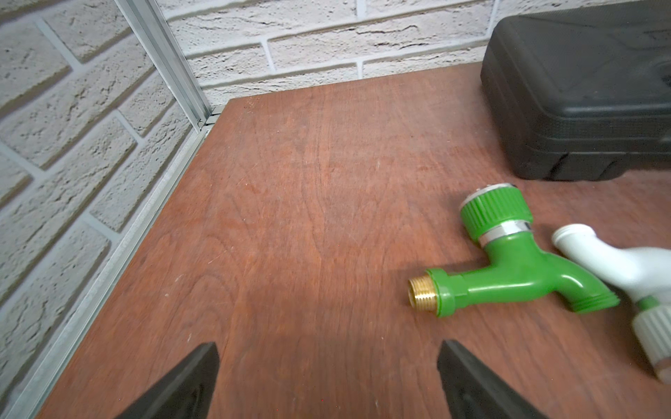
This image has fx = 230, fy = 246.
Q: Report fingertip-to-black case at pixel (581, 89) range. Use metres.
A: My estimate: 0.235 metres.
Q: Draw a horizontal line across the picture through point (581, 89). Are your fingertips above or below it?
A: In the picture, the fingertips are below point (581, 89).
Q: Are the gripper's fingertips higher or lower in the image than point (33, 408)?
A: The gripper's fingertips are higher in the image.
